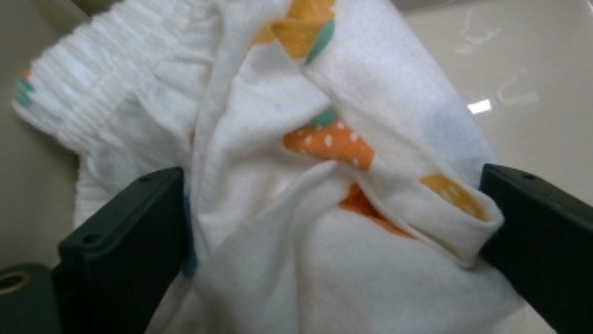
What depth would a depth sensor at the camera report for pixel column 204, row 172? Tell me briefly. The camera sees pixel column 204, row 172 at a depth of 83 mm.
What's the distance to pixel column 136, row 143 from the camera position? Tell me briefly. Looking through the camera, pixel column 136, row 143 is about 87 mm away.
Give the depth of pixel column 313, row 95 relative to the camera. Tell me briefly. The z-distance from the camera to pixel column 313, row 95 is 84 mm.
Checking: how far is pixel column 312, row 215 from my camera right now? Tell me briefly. The z-distance from the camera to pixel column 312, row 215 is 85 mm.
